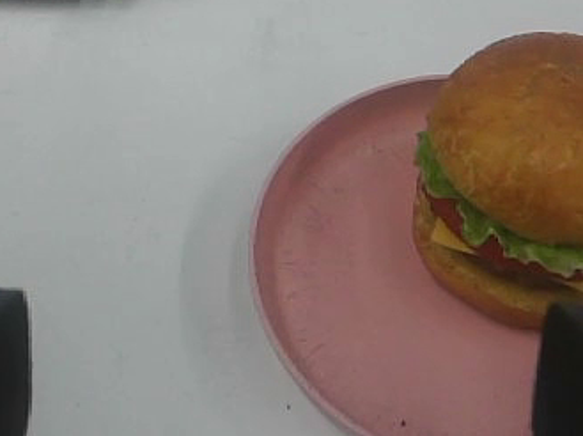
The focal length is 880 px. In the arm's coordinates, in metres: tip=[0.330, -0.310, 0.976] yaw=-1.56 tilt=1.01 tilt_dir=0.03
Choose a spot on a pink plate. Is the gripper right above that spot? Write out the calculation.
Pink plate: pixel (337, 286)
Spot straight below the gripper: below the image
Error right in the image ≈ 0.021 m
Error up in the image ≈ 0.132 m
Image right, in the arm's axes = (cos(yaw), sin(yaw)) = (cos(-1.56), sin(-1.56)) = (0.011, -1.000)
Image up, in the arm's axes = (-sin(yaw), cos(yaw)) = (1.000, 0.011)
Move = error right × image right + error up × image up = 0.021 × (0.011, -1.000) + 0.132 × (1.000, 0.011) = (0.132, -0.020) m
New position = tip + move = (0.330, -0.310) + (0.132, -0.020) = (0.462, -0.330) m
Distance to move = √(0.132² + (-0.020)²) = 0.134 m
Lined up (within 0.02 m)? 0.134 ≥ 0.02, so no
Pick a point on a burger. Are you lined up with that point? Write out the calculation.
Burger: pixel (551, 178)
Spot straight below the gripper: below the image
Error right in the image ≈ 0.097 m
Error up in the image ≈ 0.134 m
Image right, in the arm's axes = (cos(yaw), sin(yaw)) = (cos(-1.56), sin(-1.56)) = (0.011, -1.000)
Image up, in the arm's axes = (-sin(yaw), cos(yaw)) = (1.000, 0.011)
Move = error right × image right + error up × image up = 0.097 × (0.011, -1.000) + 0.134 × (1.000, 0.011) = (0.135, -0.096) m
New position = tip + move = (0.330, -0.310) + (0.135, -0.096) = (0.465, -0.406) m
Distance to move = √(0.135² + (-0.096)²) = 0.166 m
Lined up (within 0.02 m)? 0.166 ≥ 0.02, so no
